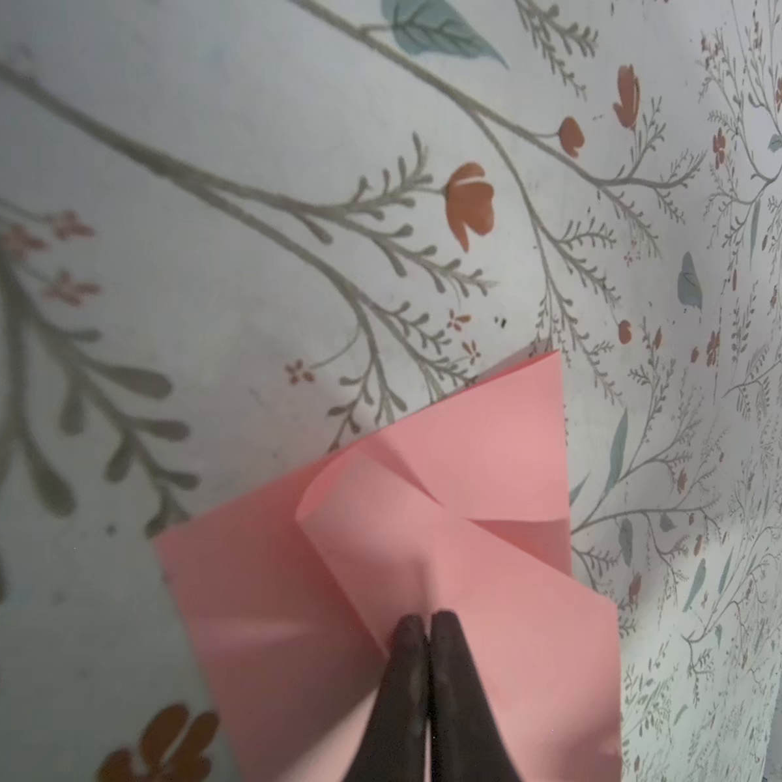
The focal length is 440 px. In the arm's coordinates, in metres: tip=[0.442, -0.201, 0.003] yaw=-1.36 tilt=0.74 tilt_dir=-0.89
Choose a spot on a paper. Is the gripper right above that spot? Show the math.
Paper: pixel (424, 522)
Where the gripper would land: (413, 625)
Offset right in the picture ~ 0.001 m
Offset up in the picture ~ 0.024 m
Picture right, in the arm's axes = (cos(yaw), sin(yaw)) = (cos(-1.36), sin(-1.36)) = (0.209, -0.978)
Picture up, in the arm's axes = (-sin(yaw), cos(yaw)) = (0.978, 0.209)
Move = offset right * picture right + offset up * picture up = 0.001 * (0.209, -0.978) + 0.024 * (0.978, 0.209) = (0.024, 0.004) m
Target = tip + move = (0.442, -0.201) + (0.024, 0.004) = (0.466, -0.197) m
Length of the move = sqrt(0.024**2 + 0.004**2) = 0.024 m
Lined up (within 0.02 m)? 0.024 >= 0.02, so no
